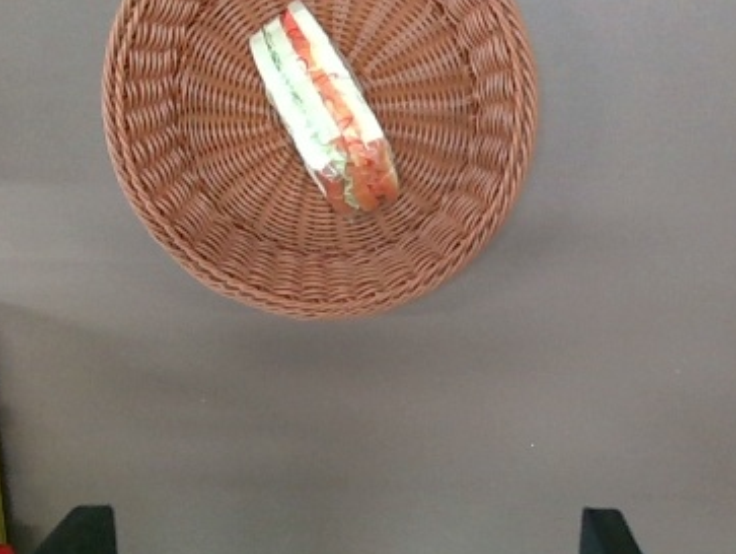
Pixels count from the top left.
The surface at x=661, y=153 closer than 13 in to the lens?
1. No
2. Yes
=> 1
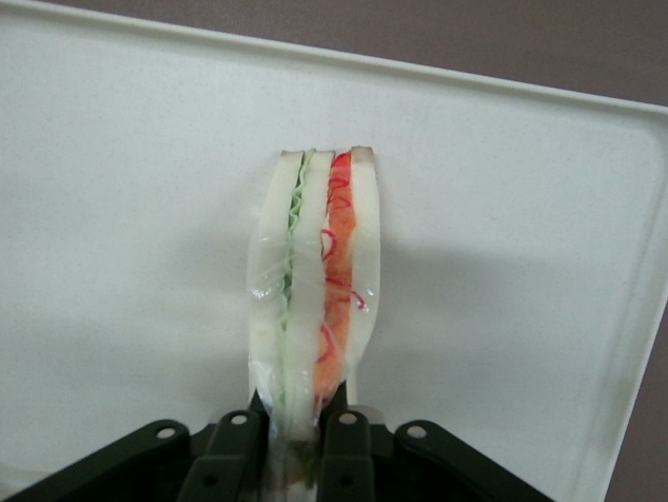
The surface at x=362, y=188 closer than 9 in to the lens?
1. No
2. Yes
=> 2
